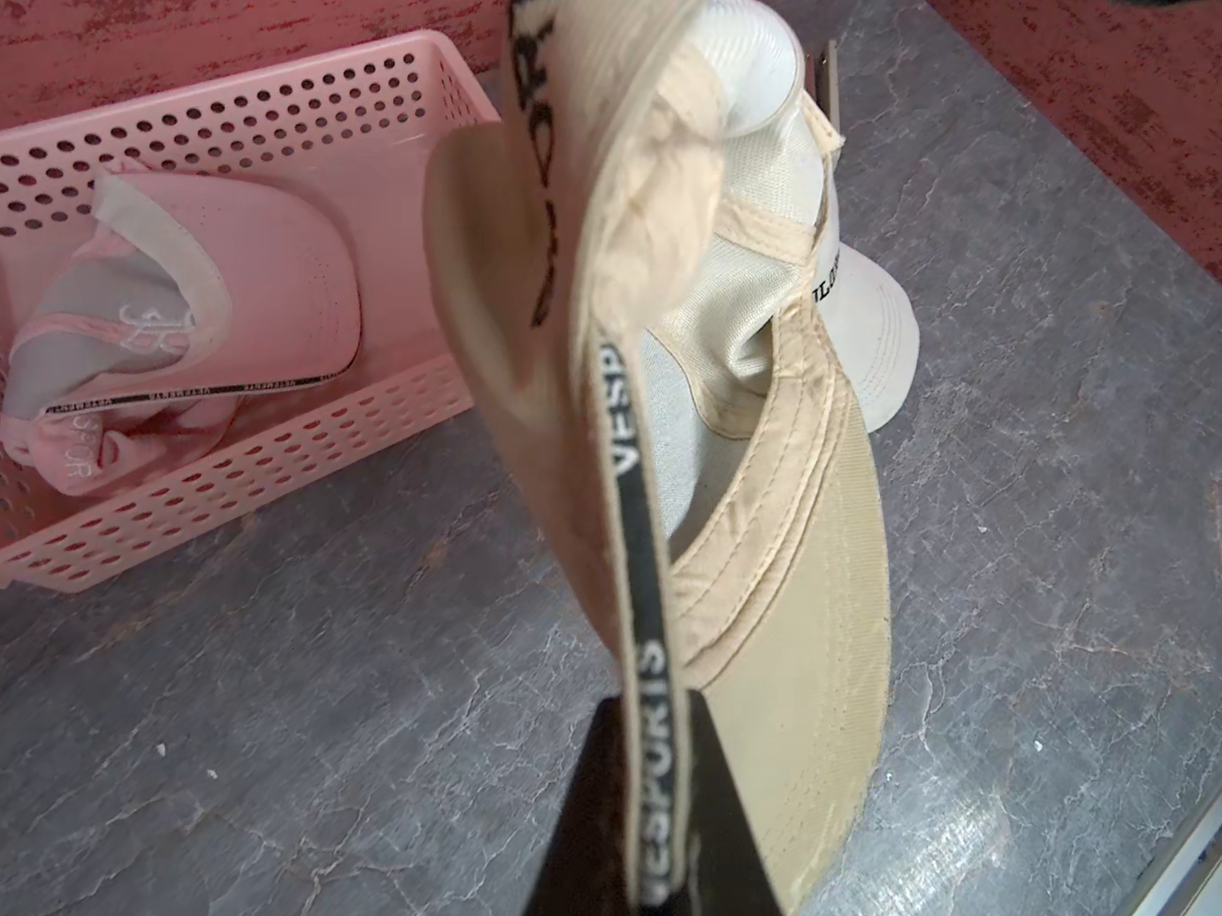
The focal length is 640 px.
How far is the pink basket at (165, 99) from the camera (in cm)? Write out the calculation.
Physical size ~ 26.0 cm
Opposite edges: (142, 98), (242, 514)
Size in the image = sqrt((242 - 142)**2 + (514 - 98)**2) = 428 px
Distance = focal length * physical size / size in the image = 640 * 26.0 / 428 = 38.9 cm
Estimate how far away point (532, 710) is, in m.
0.358
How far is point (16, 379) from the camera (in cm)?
34.9
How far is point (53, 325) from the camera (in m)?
0.363
